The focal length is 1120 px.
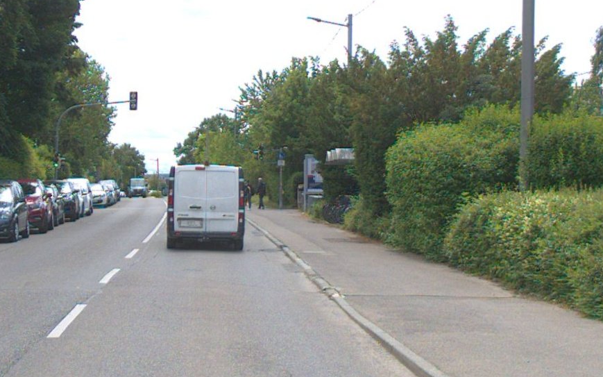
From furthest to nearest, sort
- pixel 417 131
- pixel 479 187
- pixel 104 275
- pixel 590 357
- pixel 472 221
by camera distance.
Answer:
pixel 417 131
pixel 479 187
pixel 472 221
pixel 104 275
pixel 590 357

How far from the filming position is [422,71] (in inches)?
1217

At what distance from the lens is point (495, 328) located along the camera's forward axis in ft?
40.2

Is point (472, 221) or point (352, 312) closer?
point (352, 312)

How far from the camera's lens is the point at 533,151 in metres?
22.6

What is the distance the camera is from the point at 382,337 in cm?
1147

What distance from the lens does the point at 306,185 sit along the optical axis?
59911mm

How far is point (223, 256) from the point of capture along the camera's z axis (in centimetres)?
2454

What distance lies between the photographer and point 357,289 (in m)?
16.8

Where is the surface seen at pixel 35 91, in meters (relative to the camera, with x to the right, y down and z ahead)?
(-12.86, -4.50, 53.59)

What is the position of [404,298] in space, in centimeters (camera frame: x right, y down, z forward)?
(141, 143, 1548)

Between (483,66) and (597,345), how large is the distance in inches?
822

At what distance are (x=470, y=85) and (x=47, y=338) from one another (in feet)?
69.1

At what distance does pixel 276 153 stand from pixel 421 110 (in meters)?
38.0

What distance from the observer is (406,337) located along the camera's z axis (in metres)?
11.3

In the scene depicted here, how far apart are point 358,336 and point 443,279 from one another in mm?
7243

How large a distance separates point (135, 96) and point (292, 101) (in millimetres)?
9922

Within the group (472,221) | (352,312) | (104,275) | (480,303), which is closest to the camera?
(352,312)

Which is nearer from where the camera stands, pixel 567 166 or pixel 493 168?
pixel 567 166

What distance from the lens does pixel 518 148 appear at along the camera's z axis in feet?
78.6

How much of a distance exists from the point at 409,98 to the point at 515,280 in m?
13.9

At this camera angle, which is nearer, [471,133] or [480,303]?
[480,303]

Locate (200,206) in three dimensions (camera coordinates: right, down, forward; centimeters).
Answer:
(-231, 39, 2553)
